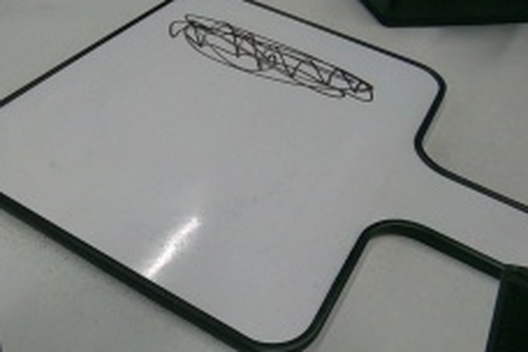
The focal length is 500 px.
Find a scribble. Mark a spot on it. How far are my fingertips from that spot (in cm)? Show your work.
Where the fingertips would meet: pixel (239, 281), depth ≈ 11.4 cm
Scribble: pixel (246, 52), depth ≈ 26.6 cm
Forward = object depth − fingertip depth = 26.6 − 11.4 = 15.2 cm
Right of the fingertips ≈ 1.7 cm
Down from the fingertips ≈ -11.2 cm
Straight-line distance = √(forward² + right² + down²) = √(15.2² + 1.7² + (-11.2)²) = 19.0 cm
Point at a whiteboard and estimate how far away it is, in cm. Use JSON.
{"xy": [209, 154], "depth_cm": 21.3}
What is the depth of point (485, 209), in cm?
20.7
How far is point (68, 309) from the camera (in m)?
0.163
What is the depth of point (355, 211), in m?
0.199
